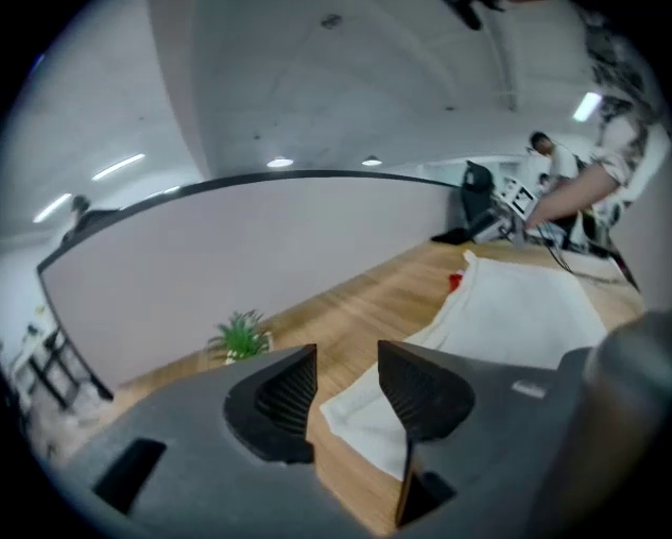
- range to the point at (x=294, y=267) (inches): 11.6
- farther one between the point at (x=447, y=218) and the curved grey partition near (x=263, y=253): point at (x=447, y=218)
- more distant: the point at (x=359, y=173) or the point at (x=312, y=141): point at (x=312, y=141)
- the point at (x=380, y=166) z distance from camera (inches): 210.5
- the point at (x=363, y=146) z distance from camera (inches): 193.4
